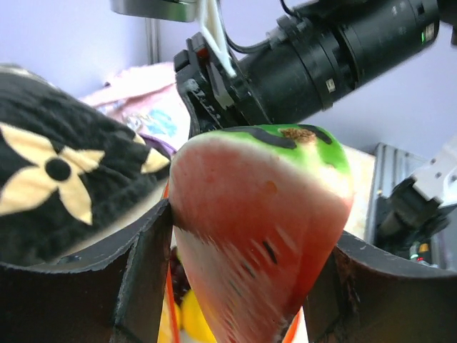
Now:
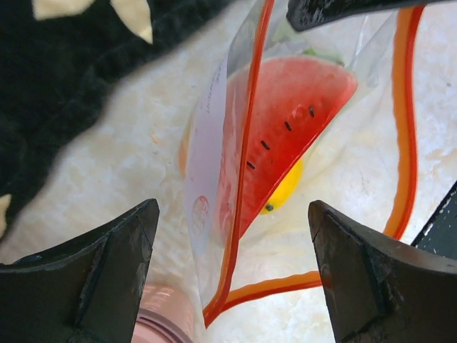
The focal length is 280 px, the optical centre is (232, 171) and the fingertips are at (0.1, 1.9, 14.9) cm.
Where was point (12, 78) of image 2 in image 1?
out of view
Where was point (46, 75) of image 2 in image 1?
out of view
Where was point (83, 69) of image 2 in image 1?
[24, 252]
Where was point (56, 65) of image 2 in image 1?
[4, 250]
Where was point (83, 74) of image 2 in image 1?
[24, 256]
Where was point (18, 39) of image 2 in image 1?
out of view
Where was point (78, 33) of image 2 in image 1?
[28, 222]
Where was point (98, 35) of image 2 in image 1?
[46, 222]
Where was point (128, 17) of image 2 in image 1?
[73, 207]
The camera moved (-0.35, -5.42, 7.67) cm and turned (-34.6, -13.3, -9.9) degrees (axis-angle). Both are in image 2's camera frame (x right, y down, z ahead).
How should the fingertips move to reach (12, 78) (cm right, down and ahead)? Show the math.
In image 1: out of view, so can't triangulate
Estimated depth: about 25.4 cm
Right of the camera: about -20.2 cm
Down from the camera: about -8.6 cm
Offset = (right, down, depth) - fingertips = (-20.2, -8.6, 25.4) - (0.1, 1.9, 14.9) = (-20.3, -10.5, 10.5) cm
Between the fingers? no
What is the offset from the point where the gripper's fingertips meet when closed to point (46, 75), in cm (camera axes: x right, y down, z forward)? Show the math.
In image 1: out of view, so can't triangulate
Estimated depth: about 27.2 cm
Right of the camera: about -18.4 cm
Down from the camera: about -9.5 cm
Offset = (right, down, depth) - fingertips = (-18.4, -9.5, 27.2) - (0.1, 1.9, 14.9) = (-18.5, -11.4, 12.3) cm
Between the fingers? no
